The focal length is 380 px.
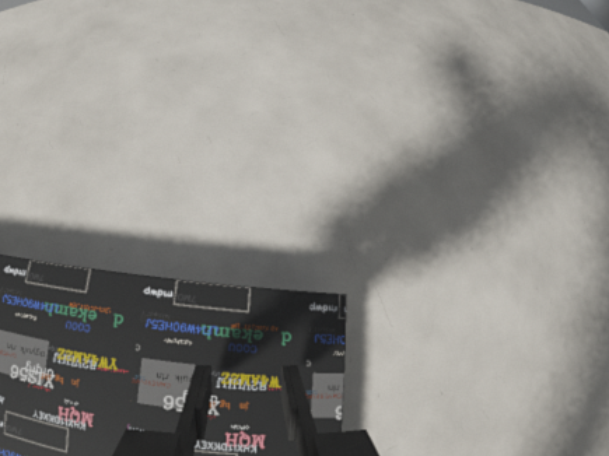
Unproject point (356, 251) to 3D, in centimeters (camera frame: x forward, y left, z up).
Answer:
(20.2, -2.8, -1.2)

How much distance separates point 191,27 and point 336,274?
8.06 inches

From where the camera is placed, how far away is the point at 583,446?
187mm

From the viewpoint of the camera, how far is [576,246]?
24.6 centimetres

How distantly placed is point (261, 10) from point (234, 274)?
0.213 m

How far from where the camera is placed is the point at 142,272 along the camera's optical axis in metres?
0.172

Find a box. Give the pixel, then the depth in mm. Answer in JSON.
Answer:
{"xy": [69, 386], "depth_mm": 122}

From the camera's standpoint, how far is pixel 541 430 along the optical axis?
0.186 meters

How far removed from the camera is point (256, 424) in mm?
136

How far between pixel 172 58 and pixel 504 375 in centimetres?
29.5

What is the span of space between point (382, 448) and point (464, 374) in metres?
0.062

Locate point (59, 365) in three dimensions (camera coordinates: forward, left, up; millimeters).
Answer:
(124, 99, -58)

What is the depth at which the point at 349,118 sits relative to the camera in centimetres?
23.6

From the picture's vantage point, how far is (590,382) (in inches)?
8.13

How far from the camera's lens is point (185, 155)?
0.200m
